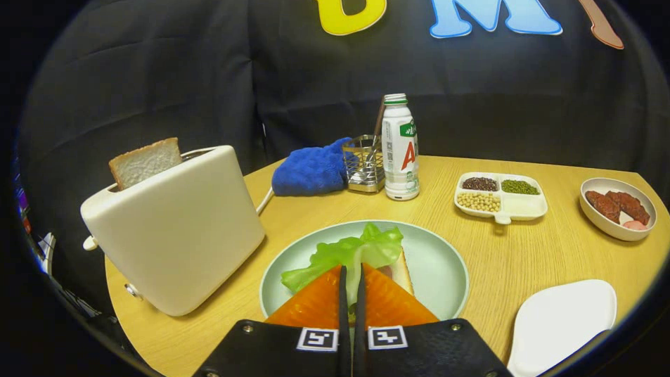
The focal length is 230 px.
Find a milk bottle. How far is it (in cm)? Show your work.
Pixel: (401, 150)
Edge pixels: (381, 148), (417, 146)
Size in the image = sqrt((417 - 381)^2 + (148 - 146)^2) = 36 px
Physical size: about 6.0 cm
Depth = focal length * physical size / size in the image = 230 * 6.0 / 36 = 38.3 cm
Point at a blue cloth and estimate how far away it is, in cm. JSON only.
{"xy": [311, 171], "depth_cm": 44.5}
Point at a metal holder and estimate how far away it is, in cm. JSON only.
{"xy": [363, 164], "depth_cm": 43.6}
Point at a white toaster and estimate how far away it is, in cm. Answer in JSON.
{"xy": [178, 238], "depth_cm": 16.9}
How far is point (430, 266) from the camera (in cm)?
21.3
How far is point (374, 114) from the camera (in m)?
0.663
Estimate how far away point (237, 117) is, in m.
0.922
